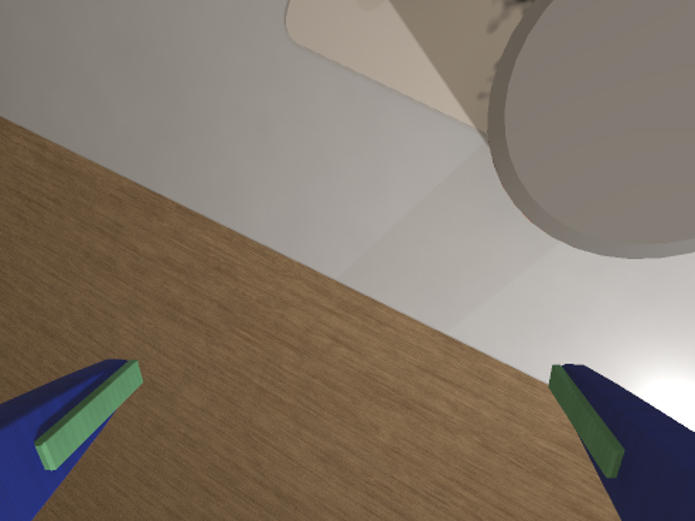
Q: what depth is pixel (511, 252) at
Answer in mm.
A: 198 mm
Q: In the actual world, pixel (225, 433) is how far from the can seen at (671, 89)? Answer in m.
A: 1.563 m
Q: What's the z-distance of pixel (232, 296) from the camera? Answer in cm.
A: 121.6 cm
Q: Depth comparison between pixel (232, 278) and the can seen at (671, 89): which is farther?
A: pixel (232, 278)
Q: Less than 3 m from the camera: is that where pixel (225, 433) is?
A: yes
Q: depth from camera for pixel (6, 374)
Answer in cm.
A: 198.4 cm
